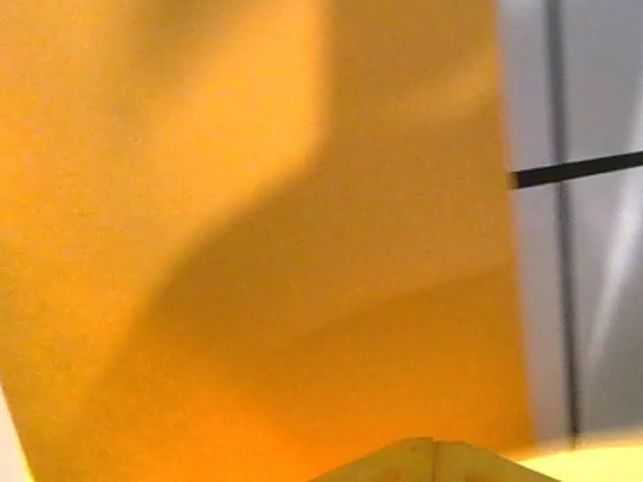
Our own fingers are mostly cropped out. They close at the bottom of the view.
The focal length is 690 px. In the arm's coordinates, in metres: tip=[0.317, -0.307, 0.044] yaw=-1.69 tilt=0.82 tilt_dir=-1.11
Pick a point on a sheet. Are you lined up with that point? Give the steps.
Sheet: pixel (215, 153)
Going straight down, the gripper lands at: (299, 415)
Gap right in the image ≈ -0.015 m
Gap up in the image ≈ 0.044 m
Image right, in the arm's axes = (cos(yaw), sin(yaw)) = (cos(-1.69), sin(-1.69)) = (-0.119, -0.993)
Image up, in the arm's axes = (-sin(yaw), cos(yaw)) = (0.993, -0.119)
Move = gap right × image right + gap up × image up = -0.015 × (-0.119, -0.993) + 0.044 × (0.993, -0.119) = (0.045, 0.010) m
Target = tip + move = (0.317, -0.307) + (0.045, 0.010) = (0.362, -0.297) m
Length of the move = √(0.045² + 0.010²) = 0.046 m
Lined up (within 0.02 m)? 0.046 ≥ 0.02, so no
